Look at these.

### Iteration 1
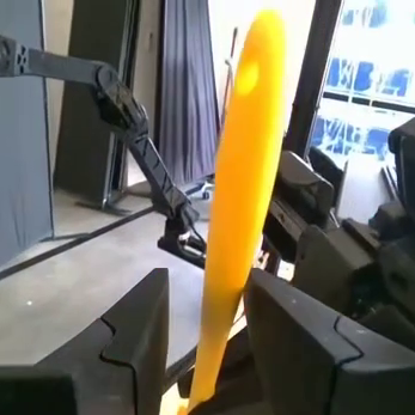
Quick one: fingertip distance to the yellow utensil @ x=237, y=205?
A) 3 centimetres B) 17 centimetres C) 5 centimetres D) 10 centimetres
A

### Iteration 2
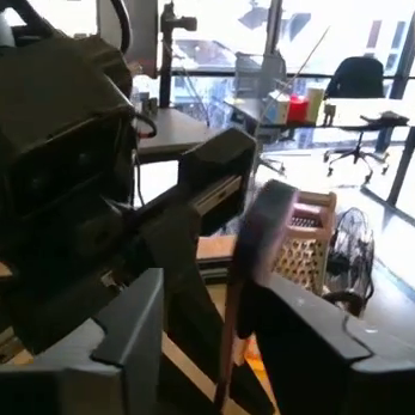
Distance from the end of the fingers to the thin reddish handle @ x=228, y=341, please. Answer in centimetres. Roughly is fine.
2 centimetres

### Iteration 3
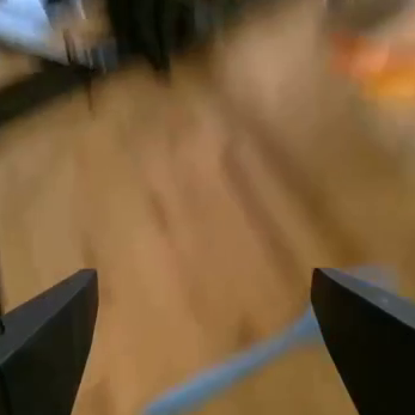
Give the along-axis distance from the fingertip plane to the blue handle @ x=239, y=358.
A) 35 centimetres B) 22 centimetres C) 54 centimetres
B
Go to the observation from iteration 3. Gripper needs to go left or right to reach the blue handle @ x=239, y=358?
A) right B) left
A
